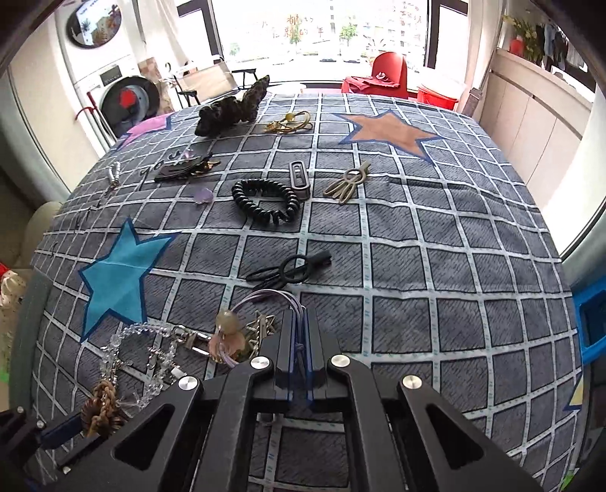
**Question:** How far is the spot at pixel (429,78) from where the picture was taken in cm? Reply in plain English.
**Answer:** That's 107.5 centimetres.

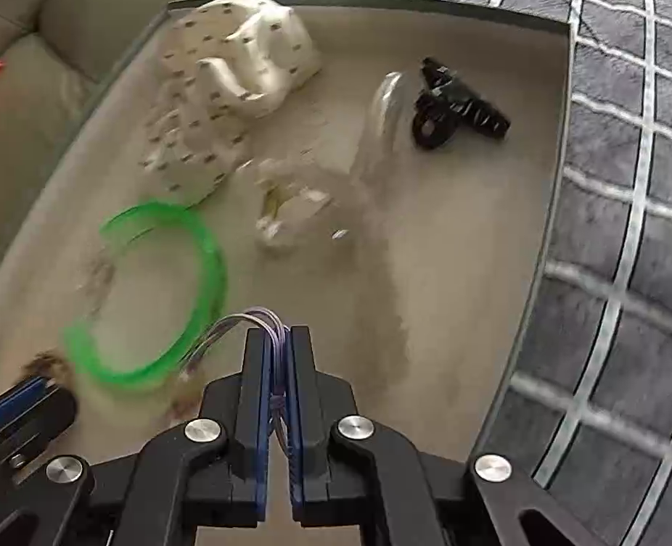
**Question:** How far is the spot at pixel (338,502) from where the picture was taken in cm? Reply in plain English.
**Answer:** That's 7.3 centimetres.

